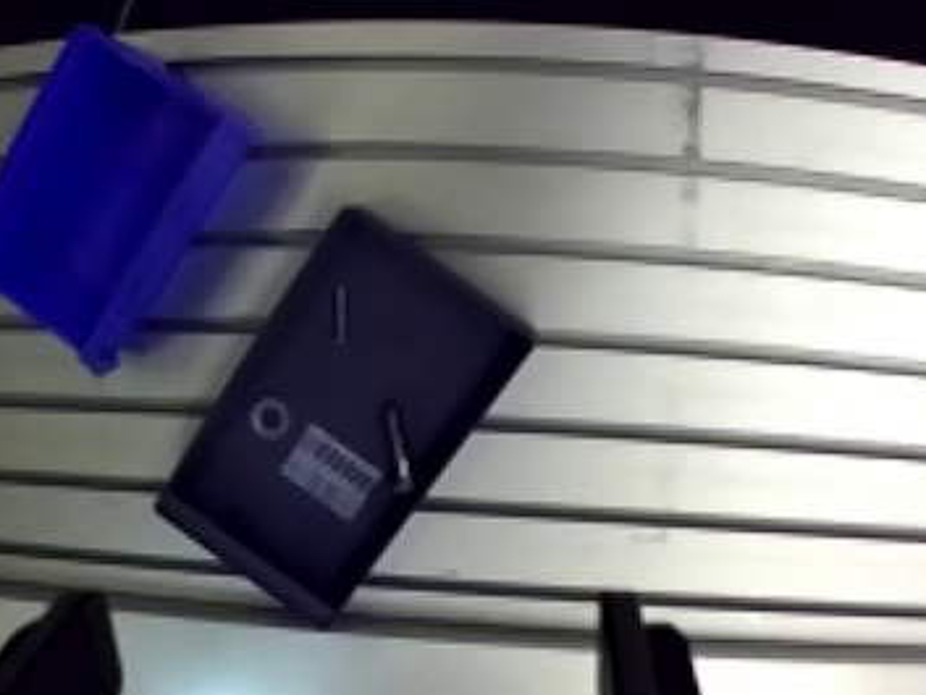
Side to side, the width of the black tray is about 129 mm.
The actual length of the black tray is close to 209 mm.
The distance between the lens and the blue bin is 523 mm.
